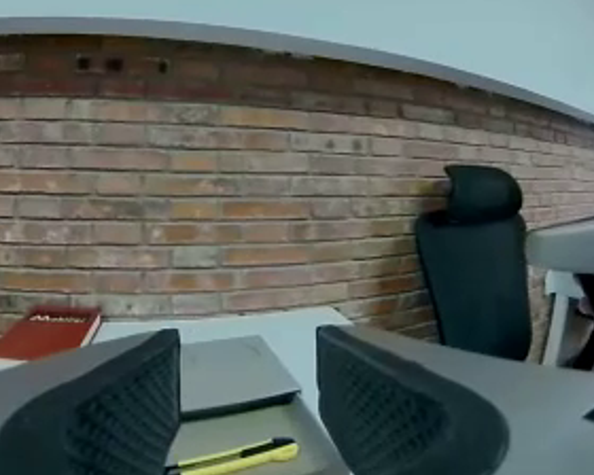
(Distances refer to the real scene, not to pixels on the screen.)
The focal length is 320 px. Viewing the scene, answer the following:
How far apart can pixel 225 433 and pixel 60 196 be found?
0.581 meters

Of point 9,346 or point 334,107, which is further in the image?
point 334,107

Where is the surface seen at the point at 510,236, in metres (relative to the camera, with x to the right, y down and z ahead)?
(0.683, 0.017, 0.966)

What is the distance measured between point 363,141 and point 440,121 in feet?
1.006

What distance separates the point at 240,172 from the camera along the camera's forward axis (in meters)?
0.737

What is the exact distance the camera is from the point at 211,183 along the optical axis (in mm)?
715

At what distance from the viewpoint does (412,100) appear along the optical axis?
89.6 cm

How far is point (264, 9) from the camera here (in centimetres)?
56.3

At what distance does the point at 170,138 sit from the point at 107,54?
0.837 feet

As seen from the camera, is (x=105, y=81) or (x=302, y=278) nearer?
(x=105, y=81)

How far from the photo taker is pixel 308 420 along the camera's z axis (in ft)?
1.369

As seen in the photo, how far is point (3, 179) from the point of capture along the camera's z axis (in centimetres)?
53.0

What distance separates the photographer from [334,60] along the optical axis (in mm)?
782

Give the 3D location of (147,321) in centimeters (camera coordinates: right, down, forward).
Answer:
(-34.3, 20.7, 70.7)

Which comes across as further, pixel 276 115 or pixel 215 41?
pixel 276 115

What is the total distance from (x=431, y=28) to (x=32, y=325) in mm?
1188

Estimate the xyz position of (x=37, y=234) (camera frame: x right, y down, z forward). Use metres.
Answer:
(-0.572, 0.015, 0.581)

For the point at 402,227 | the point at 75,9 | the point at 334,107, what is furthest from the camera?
the point at 402,227

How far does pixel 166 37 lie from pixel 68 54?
0.240 metres

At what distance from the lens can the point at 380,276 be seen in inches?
36.77

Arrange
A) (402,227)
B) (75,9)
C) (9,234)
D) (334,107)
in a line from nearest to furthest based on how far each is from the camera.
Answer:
(75,9), (9,234), (334,107), (402,227)

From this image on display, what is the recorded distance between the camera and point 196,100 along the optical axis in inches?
26.31

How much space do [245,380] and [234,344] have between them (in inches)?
4.09
